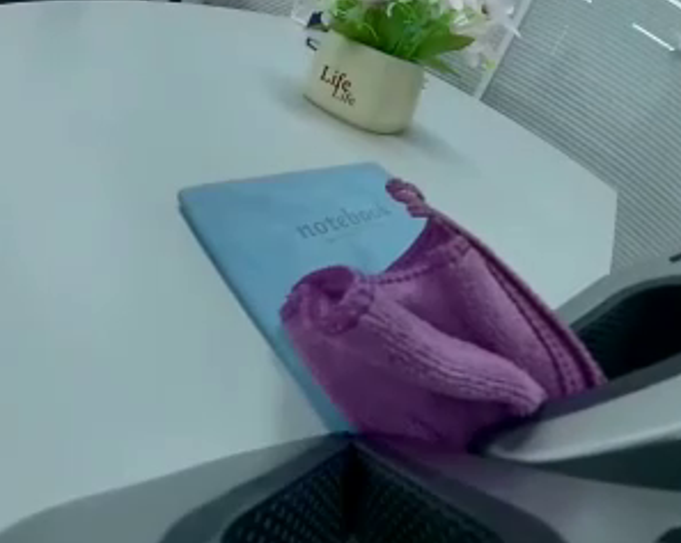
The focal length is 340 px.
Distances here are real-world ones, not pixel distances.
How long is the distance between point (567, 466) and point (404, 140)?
345 millimetres

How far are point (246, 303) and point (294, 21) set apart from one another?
96.5cm

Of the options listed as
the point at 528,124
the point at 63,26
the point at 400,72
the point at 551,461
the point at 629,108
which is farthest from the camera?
the point at 528,124

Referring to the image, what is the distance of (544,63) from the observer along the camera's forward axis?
1.022 meters

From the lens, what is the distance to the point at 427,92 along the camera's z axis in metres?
0.611

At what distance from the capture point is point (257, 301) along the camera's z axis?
0.140m

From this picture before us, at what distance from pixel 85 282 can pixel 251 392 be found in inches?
3.24

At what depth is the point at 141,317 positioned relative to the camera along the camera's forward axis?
0.123m

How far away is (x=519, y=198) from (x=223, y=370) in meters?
0.350

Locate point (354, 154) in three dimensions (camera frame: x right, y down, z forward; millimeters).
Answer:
(12, -101, 287)

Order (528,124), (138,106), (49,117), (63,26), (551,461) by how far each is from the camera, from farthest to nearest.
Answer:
1. (528,124)
2. (63,26)
3. (138,106)
4. (49,117)
5. (551,461)

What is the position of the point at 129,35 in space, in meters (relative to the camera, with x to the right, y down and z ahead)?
(-0.291, -0.322, 0.375)

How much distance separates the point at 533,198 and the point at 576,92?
103.3cm

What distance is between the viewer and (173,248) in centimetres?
15.2

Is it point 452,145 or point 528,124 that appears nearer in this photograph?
point 452,145

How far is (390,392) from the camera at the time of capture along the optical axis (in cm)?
9.3

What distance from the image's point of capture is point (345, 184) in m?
0.220

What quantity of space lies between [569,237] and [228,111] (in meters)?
0.355

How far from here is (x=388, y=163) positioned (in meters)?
0.297

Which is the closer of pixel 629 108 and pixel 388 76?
pixel 388 76

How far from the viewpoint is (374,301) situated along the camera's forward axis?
0.078m

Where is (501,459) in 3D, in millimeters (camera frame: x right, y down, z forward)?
(43, 51, 82)

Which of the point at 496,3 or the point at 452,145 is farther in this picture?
the point at 452,145
